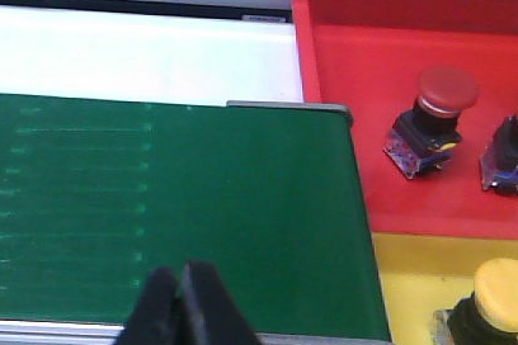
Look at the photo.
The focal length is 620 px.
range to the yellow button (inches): 11.9
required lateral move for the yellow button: right
